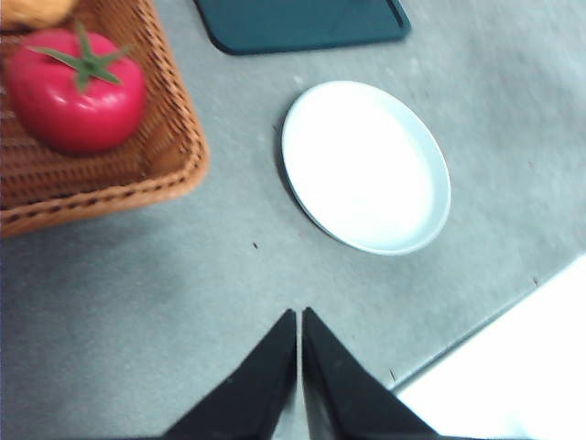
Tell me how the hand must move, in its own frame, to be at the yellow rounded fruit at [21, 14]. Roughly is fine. Left 196 millimetres; up 105 millimetres; forward 216 millimetres
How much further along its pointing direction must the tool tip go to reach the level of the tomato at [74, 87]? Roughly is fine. 156 millimetres
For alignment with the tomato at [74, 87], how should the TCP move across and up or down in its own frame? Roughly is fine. Left 135 millimetres; up 58 millimetres
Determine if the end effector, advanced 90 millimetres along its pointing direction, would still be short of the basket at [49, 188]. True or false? True
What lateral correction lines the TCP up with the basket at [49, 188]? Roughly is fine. Left 175 millimetres
